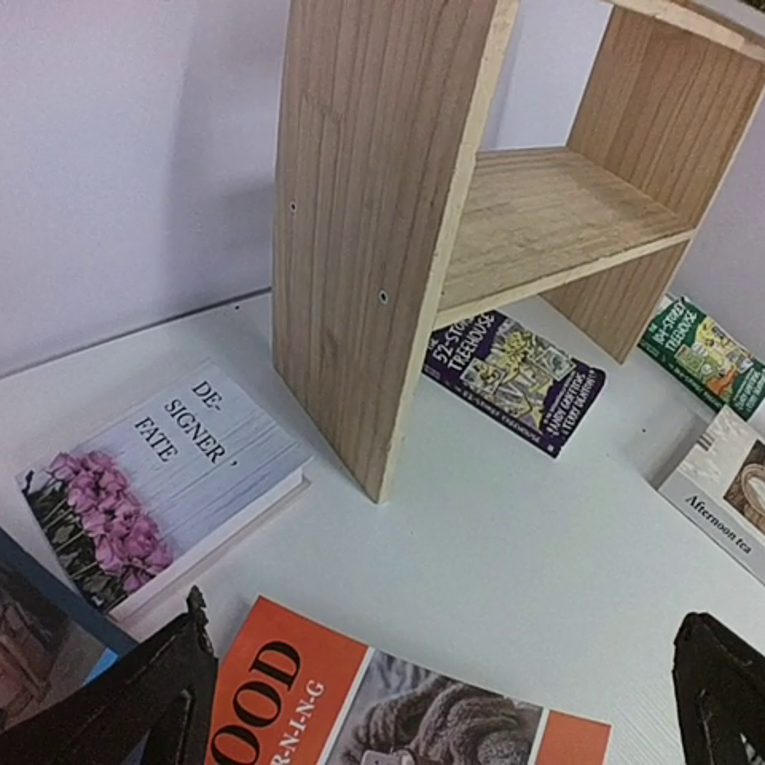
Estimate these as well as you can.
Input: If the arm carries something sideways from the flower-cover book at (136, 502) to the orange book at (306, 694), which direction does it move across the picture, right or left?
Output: right
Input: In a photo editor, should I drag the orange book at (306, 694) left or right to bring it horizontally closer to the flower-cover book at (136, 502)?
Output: left
